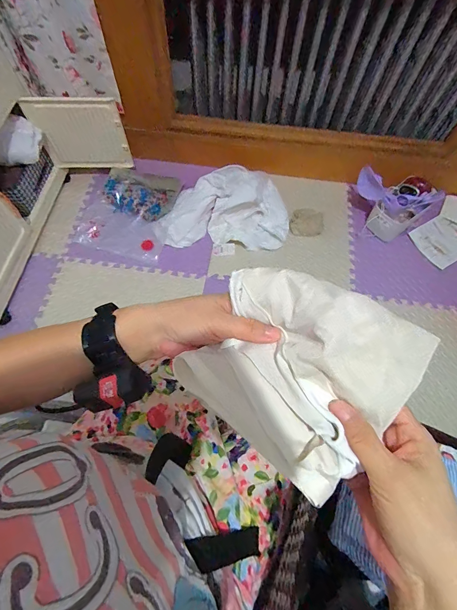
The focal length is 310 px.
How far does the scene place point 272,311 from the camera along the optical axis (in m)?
0.278

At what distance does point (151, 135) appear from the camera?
1.313 meters

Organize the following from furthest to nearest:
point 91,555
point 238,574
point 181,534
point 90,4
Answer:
point 90,4
point 238,574
point 181,534
point 91,555

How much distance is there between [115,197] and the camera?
1.249 meters

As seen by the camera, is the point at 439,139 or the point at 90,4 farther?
the point at 439,139

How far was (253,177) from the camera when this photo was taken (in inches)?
49.19

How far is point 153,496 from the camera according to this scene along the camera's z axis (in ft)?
1.000

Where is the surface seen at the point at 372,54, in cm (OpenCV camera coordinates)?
(49.8, -86.7, 107.5)

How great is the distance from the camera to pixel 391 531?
0.643 feet

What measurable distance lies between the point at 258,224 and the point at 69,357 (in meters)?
1.111

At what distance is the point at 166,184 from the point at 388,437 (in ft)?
4.141

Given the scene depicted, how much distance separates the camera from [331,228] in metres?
1.408

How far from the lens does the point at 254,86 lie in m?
1.272

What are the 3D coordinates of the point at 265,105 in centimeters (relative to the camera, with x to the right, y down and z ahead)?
(15.8, -86.2, 134.1)

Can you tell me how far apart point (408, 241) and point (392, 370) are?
131.6cm

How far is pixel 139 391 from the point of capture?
0.942 feet

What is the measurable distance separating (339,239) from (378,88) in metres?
0.567

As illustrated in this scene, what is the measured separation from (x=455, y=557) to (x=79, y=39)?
56.29 inches

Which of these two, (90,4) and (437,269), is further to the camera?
(437,269)

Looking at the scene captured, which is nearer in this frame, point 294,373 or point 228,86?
point 294,373

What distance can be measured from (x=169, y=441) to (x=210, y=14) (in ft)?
4.192

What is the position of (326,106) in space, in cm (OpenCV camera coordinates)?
(39.9, -80.9, 126.7)

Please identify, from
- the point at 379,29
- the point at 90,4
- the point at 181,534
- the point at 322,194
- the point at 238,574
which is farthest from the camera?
the point at 322,194
